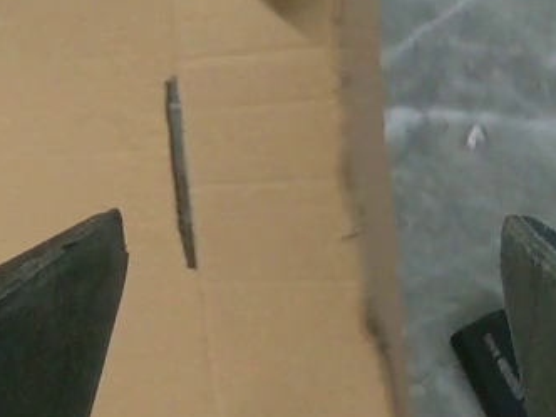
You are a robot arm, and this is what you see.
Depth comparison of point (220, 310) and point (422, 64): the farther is point (422, 64).
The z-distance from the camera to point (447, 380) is 27 cm.
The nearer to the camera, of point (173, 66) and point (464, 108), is point (173, 66).
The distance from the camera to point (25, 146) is 26 cm.
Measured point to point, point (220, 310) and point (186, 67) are 8 cm apart.
